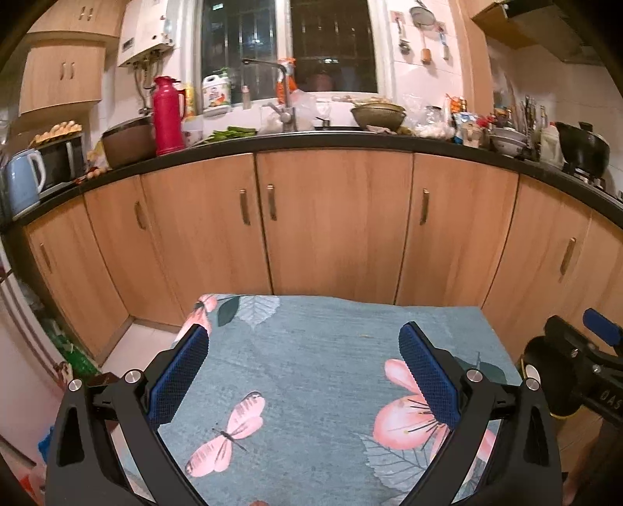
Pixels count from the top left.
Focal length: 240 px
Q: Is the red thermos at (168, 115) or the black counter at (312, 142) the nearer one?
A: the black counter
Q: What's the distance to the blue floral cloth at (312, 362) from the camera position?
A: 0.362 meters
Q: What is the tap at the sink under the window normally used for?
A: It is used to supply water for washing and rinsing things.
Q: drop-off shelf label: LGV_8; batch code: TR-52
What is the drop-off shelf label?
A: LGV_8
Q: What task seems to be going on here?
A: Handling a cloth in a kitchen
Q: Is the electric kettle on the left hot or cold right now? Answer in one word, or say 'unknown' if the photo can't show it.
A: Unknown
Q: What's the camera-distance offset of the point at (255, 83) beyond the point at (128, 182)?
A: 0.334 meters
